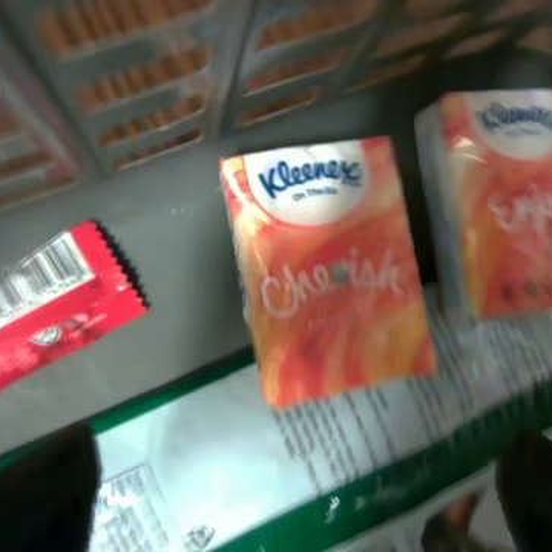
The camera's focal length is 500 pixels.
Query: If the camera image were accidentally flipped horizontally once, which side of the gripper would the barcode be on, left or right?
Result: Right.
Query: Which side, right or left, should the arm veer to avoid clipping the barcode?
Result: Right.
